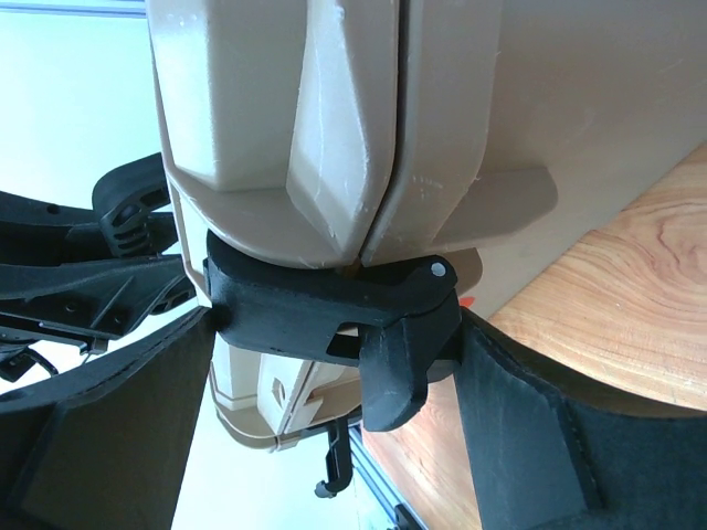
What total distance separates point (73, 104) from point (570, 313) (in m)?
0.680

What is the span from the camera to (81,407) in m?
0.064

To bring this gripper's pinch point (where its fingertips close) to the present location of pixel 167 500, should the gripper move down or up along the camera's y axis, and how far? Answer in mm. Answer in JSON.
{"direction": "down", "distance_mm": 21}

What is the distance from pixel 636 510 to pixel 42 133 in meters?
0.750

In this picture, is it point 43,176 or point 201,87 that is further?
point 43,176

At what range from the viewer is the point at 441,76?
8.2 centimetres

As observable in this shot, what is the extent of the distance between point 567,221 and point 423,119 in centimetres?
15.8

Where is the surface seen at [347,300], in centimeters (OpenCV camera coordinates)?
(-0.1, 1.0, 11.0)

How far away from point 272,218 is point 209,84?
0.117 feet

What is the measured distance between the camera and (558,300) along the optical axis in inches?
10.97

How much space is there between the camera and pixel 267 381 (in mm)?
250

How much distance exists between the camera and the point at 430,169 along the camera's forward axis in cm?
9.0

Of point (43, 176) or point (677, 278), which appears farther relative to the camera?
point (43, 176)

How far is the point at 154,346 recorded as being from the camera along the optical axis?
98 millimetres

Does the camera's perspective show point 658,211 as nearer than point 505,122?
No

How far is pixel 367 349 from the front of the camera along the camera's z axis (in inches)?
4.98

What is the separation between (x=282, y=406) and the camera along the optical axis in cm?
25.3

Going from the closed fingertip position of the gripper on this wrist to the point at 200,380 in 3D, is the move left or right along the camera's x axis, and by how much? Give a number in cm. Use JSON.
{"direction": "left", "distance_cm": 2.4}

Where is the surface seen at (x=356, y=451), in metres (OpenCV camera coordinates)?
(0.011, 0.335, 0.758)

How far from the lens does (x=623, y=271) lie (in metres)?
0.232

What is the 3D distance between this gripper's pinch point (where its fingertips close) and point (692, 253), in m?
0.175

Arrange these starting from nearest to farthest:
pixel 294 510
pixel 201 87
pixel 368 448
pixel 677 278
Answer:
pixel 201 87, pixel 677 278, pixel 368 448, pixel 294 510

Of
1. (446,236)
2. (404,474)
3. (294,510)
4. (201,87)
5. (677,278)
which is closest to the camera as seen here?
(201,87)

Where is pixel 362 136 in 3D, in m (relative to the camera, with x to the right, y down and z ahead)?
(0.002, -0.024, 0.083)

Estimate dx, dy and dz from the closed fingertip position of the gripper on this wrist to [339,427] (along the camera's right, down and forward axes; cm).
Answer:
(-0.2, 11.0, 18.5)

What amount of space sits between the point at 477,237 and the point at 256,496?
30.36 inches

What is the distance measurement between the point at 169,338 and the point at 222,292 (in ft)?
0.059
